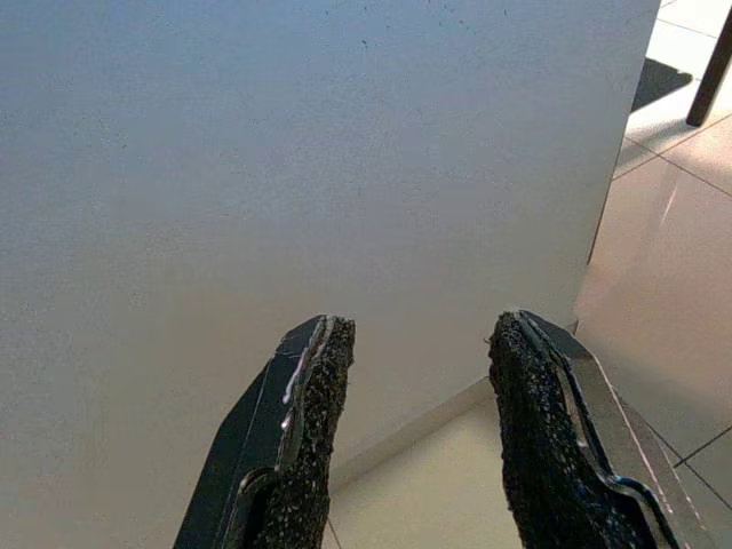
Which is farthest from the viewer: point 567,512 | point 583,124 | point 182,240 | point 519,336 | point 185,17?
point 583,124

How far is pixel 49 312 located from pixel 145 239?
0.092m

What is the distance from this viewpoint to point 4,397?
37.5 centimetres

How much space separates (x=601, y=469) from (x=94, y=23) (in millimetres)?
315

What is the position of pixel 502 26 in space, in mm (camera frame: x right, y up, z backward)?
(111, 206, -386)

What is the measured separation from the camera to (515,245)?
1.928 ft

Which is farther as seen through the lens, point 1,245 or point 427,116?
point 427,116

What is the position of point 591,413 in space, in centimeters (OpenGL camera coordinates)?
(3.4, -2.2, -7.1)

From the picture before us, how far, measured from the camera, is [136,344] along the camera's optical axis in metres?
0.401

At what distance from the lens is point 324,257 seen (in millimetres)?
447

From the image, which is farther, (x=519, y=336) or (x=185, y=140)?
(x=185, y=140)

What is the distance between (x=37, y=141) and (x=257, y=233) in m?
0.163

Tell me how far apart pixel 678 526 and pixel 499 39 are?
0.410m

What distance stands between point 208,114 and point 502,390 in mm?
290

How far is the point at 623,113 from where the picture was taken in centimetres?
53.2

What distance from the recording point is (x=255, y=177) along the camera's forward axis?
36.1 cm

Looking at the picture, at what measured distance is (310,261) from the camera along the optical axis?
17.33 inches

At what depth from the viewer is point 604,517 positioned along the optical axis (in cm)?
6.2

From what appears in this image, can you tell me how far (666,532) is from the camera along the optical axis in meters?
0.062

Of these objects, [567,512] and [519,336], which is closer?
[567,512]

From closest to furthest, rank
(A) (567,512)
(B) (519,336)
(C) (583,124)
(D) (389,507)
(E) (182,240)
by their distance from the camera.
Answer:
(A) (567,512) → (B) (519,336) → (E) (182,240) → (C) (583,124) → (D) (389,507)

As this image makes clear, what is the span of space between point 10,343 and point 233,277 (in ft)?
0.561

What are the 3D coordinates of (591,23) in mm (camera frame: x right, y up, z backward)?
(206, 233, -429)
